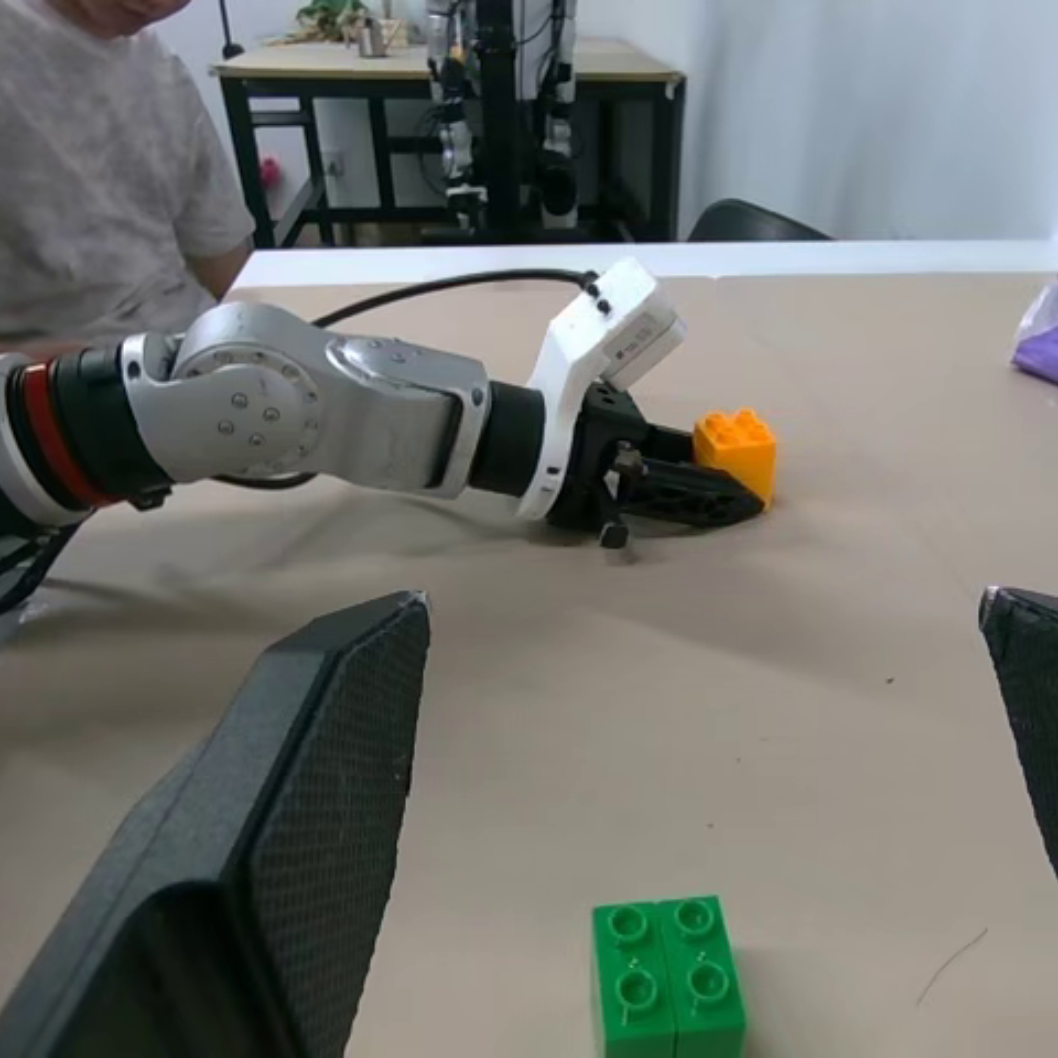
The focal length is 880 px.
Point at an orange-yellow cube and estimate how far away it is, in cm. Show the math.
Pixel: (730, 441)
Edge pixels: (695, 457), (774, 457)
Size in pixels = 774 - 695 = 79 px
Real size ≈ 3.7 cm
Distance = focal length × real size / size in pixels = 880 × 3.7 / 79 = 41.2 cm
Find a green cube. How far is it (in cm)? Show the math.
Pixel: (627, 959)
Edge pixels: (594, 984), (668, 979)
Size in pixels = √((668 - 594)² + (984 - 979)²) = 74 px
Real size ≈ 1.6 cm
Distance = focal length × real size / size in pixels = 880 × 1.6 / 74 = 19.0 cm
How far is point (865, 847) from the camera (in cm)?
25.8
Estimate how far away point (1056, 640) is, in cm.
8.7
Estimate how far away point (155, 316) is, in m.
1.032
